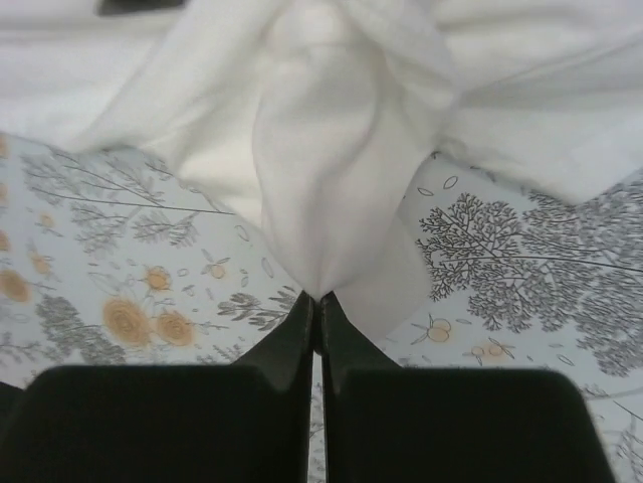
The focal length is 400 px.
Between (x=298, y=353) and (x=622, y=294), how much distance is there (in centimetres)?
17.0

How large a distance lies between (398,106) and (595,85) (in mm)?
76

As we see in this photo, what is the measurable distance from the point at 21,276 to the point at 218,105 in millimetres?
228

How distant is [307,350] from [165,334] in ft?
0.721

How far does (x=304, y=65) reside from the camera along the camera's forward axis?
0.170 m

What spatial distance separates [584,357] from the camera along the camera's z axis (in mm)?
195

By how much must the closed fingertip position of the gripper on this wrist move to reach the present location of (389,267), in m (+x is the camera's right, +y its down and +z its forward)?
(0.035, -0.009, 0.046)

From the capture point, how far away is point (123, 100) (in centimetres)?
20.0

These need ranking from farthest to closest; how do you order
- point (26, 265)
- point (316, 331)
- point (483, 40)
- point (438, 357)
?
point (26, 265), point (438, 357), point (483, 40), point (316, 331)

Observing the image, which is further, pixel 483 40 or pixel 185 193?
pixel 185 193

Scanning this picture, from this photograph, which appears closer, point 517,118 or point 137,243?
point 517,118

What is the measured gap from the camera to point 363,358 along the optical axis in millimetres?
82

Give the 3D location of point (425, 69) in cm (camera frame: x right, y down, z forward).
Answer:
(4.2, -7.2, 16.1)

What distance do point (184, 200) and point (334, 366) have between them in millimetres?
179

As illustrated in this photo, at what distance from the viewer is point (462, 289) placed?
200mm

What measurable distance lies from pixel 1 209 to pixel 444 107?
302 mm

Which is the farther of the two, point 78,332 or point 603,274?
point 78,332

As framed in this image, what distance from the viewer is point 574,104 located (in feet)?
0.521

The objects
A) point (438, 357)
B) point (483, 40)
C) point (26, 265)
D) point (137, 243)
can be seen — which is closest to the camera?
point (483, 40)

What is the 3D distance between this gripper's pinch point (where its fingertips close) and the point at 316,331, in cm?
4.3

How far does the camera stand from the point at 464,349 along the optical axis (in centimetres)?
21.2

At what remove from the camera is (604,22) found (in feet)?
0.453

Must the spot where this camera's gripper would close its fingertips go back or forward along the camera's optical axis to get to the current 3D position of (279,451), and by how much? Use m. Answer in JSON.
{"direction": "back", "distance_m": 0.096}

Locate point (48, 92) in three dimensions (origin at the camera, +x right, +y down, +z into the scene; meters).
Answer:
(-0.151, -0.085, 0.215)

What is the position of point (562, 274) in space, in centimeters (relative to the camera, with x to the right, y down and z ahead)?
(11.2, 1.3, 18.2)

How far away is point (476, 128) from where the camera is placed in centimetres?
17.1

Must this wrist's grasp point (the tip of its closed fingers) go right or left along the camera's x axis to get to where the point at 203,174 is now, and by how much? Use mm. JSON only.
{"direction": "left", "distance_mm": 58}
